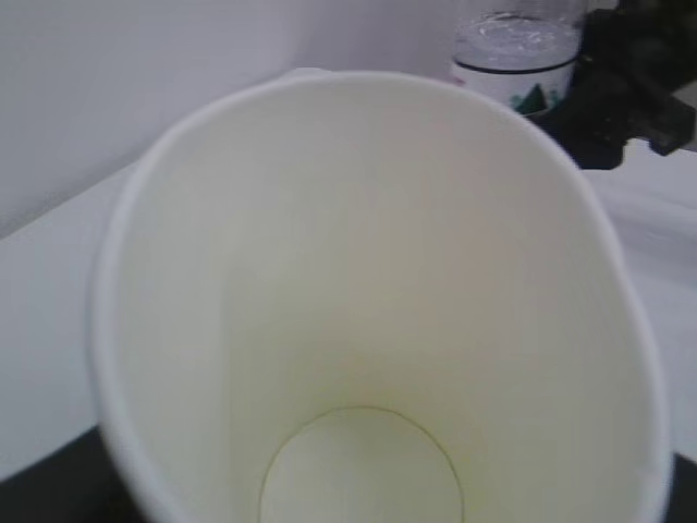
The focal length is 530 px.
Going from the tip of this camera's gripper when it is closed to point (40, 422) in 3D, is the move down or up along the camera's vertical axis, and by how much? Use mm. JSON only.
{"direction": "down", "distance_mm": 65}

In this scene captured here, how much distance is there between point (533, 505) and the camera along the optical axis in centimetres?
9.3

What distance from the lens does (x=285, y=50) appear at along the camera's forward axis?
0.719 m

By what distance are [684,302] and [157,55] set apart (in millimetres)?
511

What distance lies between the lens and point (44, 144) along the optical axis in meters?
0.464

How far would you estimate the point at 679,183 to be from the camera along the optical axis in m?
0.528

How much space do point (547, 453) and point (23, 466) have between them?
0.970 feet

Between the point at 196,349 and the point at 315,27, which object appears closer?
the point at 196,349

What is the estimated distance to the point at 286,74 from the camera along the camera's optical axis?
0.737 m

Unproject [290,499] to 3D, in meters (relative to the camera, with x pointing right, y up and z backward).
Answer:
(-0.018, -0.078, -0.166)

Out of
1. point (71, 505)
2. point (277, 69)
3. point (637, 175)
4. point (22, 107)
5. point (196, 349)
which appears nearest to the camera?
point (71, 505)

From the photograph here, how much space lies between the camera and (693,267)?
427mm

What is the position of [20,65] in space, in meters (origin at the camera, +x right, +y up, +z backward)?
(-0.254, 0.137, -0.417)

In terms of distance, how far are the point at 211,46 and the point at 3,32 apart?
9.10 inches

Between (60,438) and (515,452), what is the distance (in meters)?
0.282

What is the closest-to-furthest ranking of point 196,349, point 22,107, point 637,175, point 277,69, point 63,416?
point 196,349 < point 63,416 < point 22,107 < point 637,175 < point 277,69

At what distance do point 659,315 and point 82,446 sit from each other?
40.1 centimetres

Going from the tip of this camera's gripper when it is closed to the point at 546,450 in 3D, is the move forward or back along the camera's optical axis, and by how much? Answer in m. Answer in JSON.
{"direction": "back", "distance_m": 0.032}

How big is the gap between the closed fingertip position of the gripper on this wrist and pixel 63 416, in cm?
26.0

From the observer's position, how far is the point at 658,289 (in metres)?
0.405

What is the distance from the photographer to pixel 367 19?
2.829 feet

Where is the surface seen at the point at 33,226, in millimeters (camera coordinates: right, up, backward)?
(-261, 15, -447)

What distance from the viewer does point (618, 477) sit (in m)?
0.068

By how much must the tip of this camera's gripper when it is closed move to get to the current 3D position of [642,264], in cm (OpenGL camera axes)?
(22.9, 1.9, -30.8)

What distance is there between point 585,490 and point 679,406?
0.304 metres

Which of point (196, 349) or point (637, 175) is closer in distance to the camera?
point (196, 349)

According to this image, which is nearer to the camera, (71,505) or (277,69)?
(71,505)
